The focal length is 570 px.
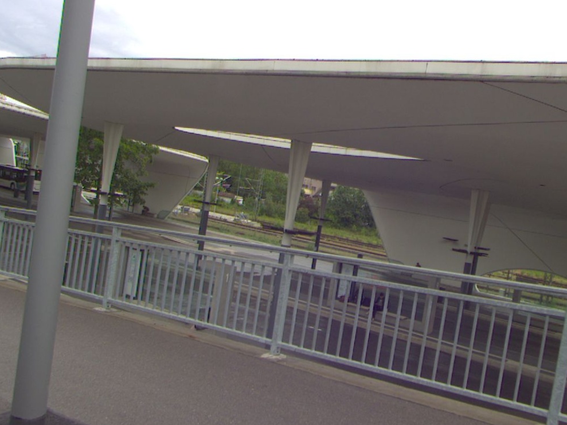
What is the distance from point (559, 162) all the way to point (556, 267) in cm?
3241

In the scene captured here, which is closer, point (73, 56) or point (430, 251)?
point (73, 56)

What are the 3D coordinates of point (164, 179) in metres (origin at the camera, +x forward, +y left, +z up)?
(67.52, 13.60, 3.58)

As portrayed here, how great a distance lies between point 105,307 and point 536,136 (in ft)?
27.8

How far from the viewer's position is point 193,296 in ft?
19.8

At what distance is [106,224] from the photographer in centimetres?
679

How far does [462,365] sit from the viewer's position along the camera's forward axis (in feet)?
69.1

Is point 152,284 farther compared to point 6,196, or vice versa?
point 6,196

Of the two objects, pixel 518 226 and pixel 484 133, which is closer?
pixel 484 133

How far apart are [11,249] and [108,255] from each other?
1.87m

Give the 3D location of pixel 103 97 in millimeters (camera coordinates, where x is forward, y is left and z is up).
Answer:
(17995, 5402, 3344)

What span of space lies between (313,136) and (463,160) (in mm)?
4147

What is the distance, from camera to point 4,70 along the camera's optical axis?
61.6 ft

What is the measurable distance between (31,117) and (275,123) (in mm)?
26932

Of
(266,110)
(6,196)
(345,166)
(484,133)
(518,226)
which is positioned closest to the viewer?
(484,133)

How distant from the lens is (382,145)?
14994mm

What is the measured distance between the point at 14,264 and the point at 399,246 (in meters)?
43.3

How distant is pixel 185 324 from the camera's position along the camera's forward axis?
1955cm

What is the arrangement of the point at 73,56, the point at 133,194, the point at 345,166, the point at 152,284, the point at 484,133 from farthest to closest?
the point at 133,194 → the point at 345,166 → the point at 484,133 → the point at 152,284 → the point at 73,56

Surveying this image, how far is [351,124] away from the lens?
1331cm

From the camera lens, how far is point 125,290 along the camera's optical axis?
6617 mm

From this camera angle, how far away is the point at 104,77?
16084mm

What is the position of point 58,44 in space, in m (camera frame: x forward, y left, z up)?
(2.91, 1.08, 0.78)
